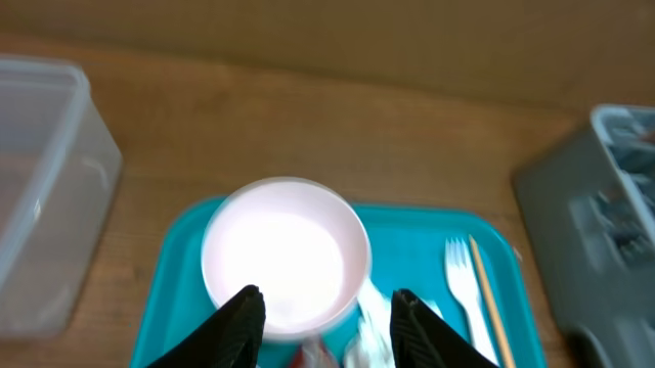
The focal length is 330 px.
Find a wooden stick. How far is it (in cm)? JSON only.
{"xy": [498, 328], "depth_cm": 26.9}
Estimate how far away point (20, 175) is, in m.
0.299
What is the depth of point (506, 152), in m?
0.382
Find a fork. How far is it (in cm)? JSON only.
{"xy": [461, 272], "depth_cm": 29.3}
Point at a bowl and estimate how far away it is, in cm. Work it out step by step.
Position in the image: (285, 241)
Edges: (217, 210), (355, 303)
Apparent size = sqrt((355 - 217)**2 + (303 - 210)**2) = 166 px
Real size ~ 12.1 cm
Distance = focal length * real size / apparent size = 330 * 12.1 / 166 = 24.1 cm
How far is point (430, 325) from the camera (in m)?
0.069
